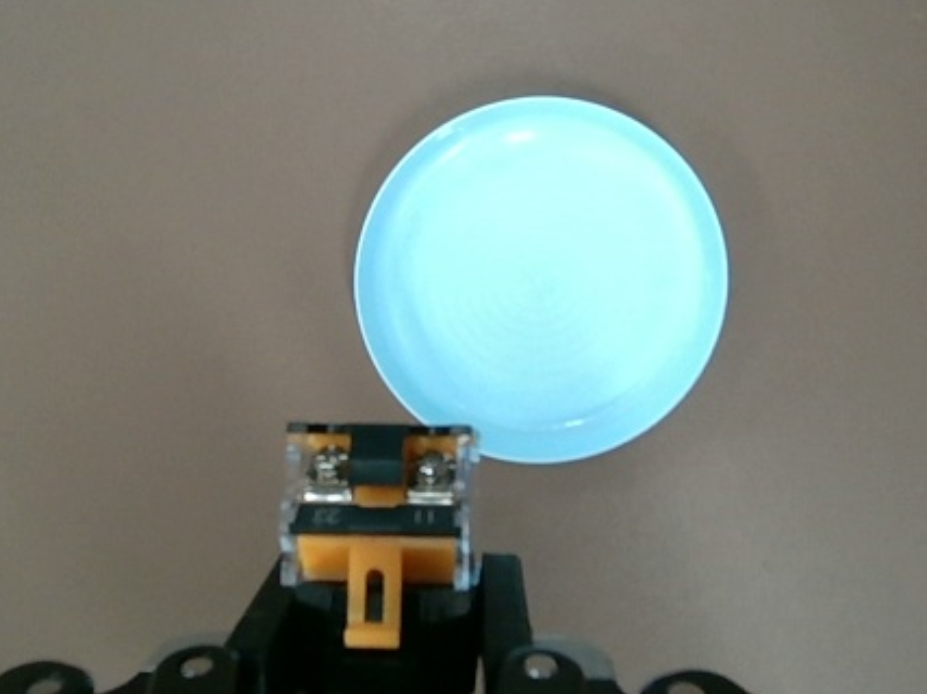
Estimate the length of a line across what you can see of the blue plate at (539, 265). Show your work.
Physical size ≈ 18.5 cm
Edges: (377, 196), (705, 360)
Size in the image = √((705 − 377)² + (360 − 196)²) = 367 px
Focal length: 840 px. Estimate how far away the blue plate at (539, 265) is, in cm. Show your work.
Distance = focal length × physical size / size in the image = 840 × 18.5 / 367 = 42.3 cm
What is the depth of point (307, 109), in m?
0.428
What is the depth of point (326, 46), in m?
0.422
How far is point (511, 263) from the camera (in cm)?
43.4
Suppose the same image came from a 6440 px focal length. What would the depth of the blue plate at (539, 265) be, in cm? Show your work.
Distance = focal length × physical size / size in the image = 6440 × 18.5 / 367 = 324.6 cm
